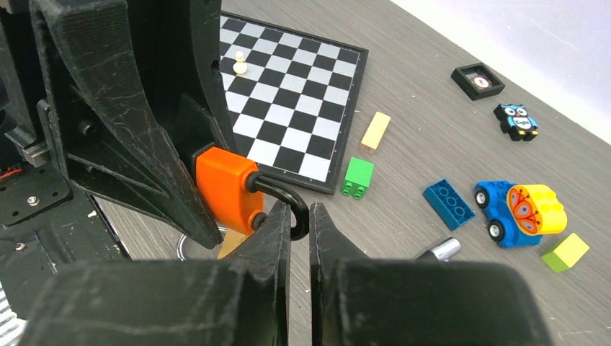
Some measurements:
Question: Quick one: depth of point 259,156? Use cm.
Answer: around 41.2cm

Question: Quick one: depth of point 94,31? Use cm.
Answer: around 9.4cm

Question: Quick one: depth of point 239,202? Use cm.
Answer: around 14.3cm

